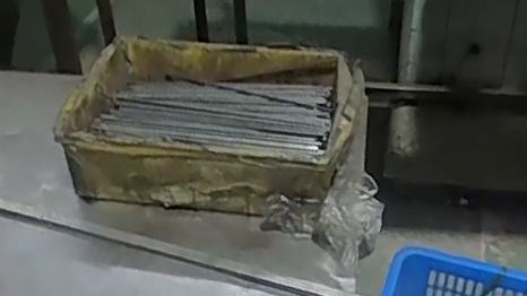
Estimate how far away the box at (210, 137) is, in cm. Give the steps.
Edge pixels: (55, 120), (352, 137)
True size ~ 28.9 cm
Size in the image = sqrt((352 - 55)**2 + (137 - 120)**2) = 297 px
Focal length ~ 660 px
Depth = focal length * true size / size in the image = 660 * 28.9 / 297 = 64.2 cm
